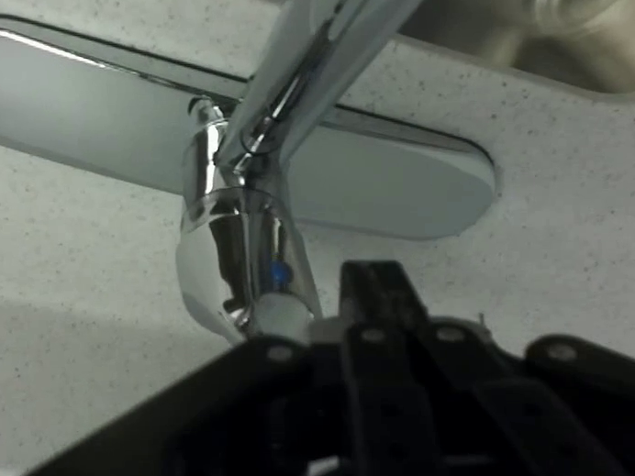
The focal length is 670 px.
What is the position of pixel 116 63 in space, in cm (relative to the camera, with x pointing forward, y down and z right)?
(26.1, -7.0, -8.0)

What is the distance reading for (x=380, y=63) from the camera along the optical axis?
27.8 centimetres

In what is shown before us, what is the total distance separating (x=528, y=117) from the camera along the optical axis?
0.304 meters

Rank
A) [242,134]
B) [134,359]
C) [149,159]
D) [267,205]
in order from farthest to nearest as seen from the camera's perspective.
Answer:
[134,359] → [149,159] → [267,205] → [242,134]

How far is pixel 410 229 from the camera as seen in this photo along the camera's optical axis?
34.4 cm

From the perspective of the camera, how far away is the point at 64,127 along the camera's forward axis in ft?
0.907

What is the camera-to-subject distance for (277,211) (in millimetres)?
260

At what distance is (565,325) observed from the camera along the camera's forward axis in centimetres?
41.9

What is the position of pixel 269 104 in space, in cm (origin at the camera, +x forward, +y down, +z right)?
(20.6, -4.1, -1.5)

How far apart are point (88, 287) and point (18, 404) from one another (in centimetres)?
7.4

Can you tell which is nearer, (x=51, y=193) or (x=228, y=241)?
(x=228, y=241)

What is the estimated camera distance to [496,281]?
38.6cm

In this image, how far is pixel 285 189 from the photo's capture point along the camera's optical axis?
0.271 meters

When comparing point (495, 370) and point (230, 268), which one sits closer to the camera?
point (495, 370)

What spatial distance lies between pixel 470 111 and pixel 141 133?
0.142m

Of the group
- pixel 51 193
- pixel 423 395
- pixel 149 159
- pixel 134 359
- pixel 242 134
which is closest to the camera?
pixel 423 395

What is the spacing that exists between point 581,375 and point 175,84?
0.660 feet

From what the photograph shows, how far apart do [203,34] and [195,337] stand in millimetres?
202

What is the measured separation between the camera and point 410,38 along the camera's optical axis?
10.90 inches

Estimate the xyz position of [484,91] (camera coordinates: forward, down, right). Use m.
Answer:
(0.292, -0.062, 0.070)

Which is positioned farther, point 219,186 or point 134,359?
point 134,359

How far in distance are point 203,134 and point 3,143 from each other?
0.091 meters

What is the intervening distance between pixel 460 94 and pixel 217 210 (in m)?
0.117
